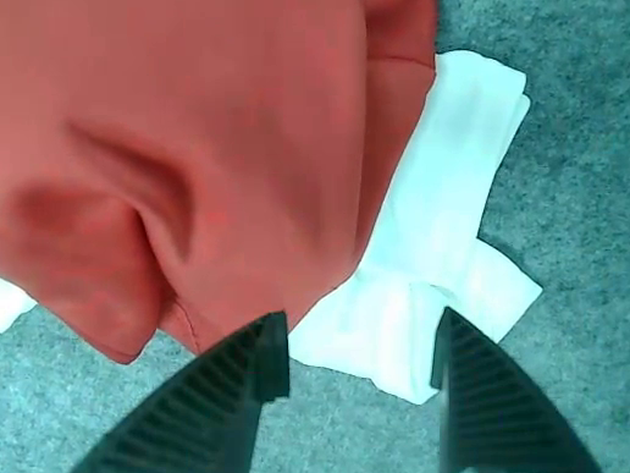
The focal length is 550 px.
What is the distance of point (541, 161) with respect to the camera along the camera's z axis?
8.66 inches

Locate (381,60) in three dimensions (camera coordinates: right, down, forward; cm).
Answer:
(2.1, -5.6, 17.5)

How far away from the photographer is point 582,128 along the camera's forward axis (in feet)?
0.710

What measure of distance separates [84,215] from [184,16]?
0.163 feet

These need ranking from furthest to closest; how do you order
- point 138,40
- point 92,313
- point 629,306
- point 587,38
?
point 629,306
point 587,38
point 92,313
point 138,40

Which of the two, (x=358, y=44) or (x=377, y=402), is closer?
(x=358, y=44)

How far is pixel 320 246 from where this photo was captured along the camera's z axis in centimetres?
16.4

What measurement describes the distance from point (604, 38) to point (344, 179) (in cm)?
12.6

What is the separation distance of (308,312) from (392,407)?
8.5 cm

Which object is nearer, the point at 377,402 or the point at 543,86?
the point at 543,86

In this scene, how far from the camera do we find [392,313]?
21.5cm

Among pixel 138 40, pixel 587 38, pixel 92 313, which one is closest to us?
pixel 138 40

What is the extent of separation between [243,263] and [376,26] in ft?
0.282

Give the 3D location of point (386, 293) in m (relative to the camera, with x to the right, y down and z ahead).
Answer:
(0.028, 0.022, 0.213)

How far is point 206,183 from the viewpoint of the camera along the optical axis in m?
0.132

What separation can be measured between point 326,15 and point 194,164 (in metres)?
0.057

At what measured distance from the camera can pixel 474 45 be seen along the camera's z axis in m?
0.214

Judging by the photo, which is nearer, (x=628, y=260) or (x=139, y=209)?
(x=139, y=209)

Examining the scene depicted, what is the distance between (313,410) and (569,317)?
11.8 centimetres

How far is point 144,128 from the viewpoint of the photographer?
0.386ft

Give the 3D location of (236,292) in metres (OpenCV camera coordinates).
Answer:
(-0.024, 0.017, 0.166)

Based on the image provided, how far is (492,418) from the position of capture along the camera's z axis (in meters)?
0.093

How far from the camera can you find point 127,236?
134mm
